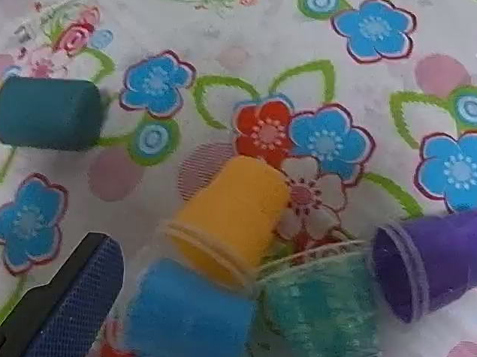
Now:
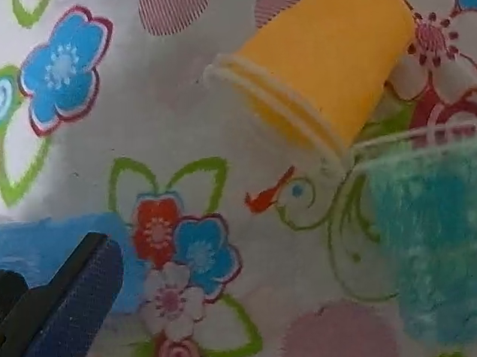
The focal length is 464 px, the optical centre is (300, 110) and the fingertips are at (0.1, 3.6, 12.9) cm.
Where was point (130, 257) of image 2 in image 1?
out of view
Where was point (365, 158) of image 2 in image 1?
[262, 277]
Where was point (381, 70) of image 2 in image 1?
[269, 223]
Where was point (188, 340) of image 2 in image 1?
out of view
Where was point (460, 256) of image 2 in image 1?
[329, 330]
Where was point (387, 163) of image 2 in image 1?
[276, 277]
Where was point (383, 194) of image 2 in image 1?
[275, 297]
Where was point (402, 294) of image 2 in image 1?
out of view
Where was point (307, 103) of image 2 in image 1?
[224, 246]
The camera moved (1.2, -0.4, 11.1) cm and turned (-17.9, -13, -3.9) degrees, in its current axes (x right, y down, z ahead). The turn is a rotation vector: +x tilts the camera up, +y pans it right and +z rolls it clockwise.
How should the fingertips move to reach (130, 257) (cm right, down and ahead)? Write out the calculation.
Same point in image 1: out of view, so can't triangulate
Depth ≈ 23.5 cm
Right of the camera ≈ -9.4 cm
Down from the camera ≈ 8.1 cm
Offset = (right, down, depth) − fingertips = (-9.4, 8.1, 23.5) − (0.1, 3.6, 12.9) = (-9.5, 4.5, 10.6) cm
Between the fingers? no
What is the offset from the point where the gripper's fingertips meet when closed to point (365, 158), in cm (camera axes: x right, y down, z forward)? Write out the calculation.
Same point in image 1: (262, 277)
Lens distortion: too large to triangulate
Depth ≈ 17.1 cm
Right of the camera = (x − centre x) × depth ÷ focal length = (365 − 300) × 17.1 ÷ 464 = 2.4 cm
Down from the camera = (y − centre y) × depth ÷ focal length = (158 − 110) × 17.1 ÷ 464 = 1.8 cm
Offset = (right, down, depth) − fingertips = (2.4, 1.8, 17.1) − (0.1, 3.6, 12.9) = (2.3, -1.8, 4.2) cm
Between the fingers? no
